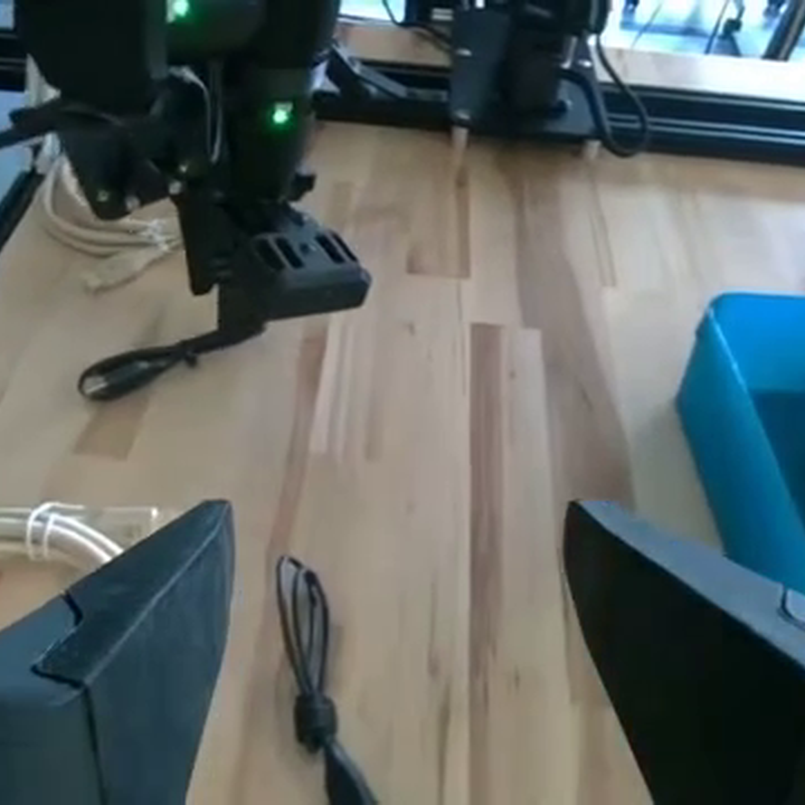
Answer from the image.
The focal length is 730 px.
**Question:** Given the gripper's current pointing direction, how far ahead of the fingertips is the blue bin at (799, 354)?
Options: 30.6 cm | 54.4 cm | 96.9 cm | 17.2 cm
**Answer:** 30.6 cm

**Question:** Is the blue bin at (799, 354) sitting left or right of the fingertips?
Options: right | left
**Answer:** right

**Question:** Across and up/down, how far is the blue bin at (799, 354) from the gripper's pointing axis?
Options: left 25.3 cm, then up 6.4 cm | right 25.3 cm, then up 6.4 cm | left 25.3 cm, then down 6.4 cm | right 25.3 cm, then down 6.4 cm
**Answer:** right 25.3 cm, then down 6.4 cm

